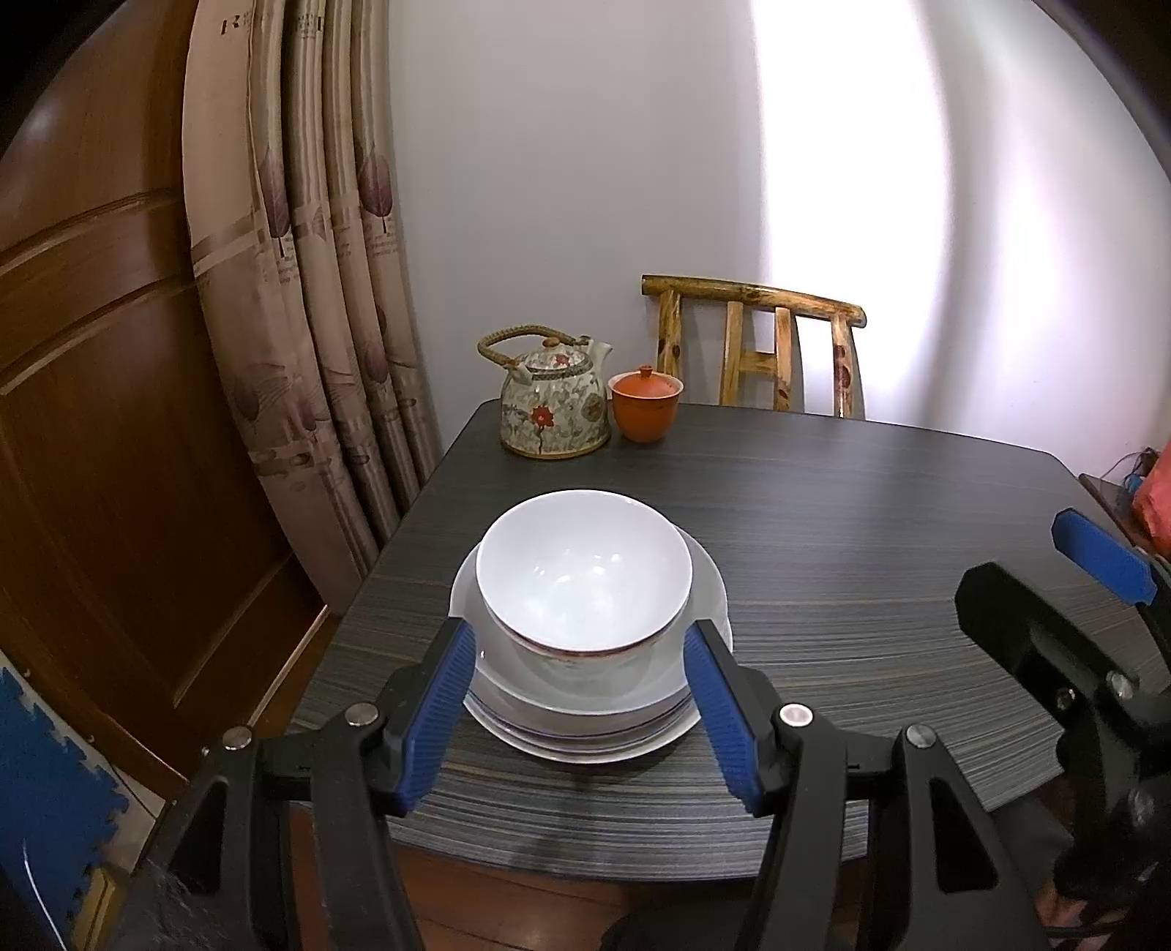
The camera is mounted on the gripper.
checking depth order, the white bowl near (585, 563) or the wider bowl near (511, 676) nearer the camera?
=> the wider bowl
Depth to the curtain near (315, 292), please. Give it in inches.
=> Looks like 23.3 inches.
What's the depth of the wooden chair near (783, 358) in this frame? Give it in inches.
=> About 26.9 inches from the camera.
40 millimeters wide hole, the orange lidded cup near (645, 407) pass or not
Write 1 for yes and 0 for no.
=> 0
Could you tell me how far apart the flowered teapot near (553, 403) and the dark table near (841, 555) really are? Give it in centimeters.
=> Somewhere around 33.1 centimeters.
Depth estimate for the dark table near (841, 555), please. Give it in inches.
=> The dark table near (841, 555) sits about 14.3 inches away.
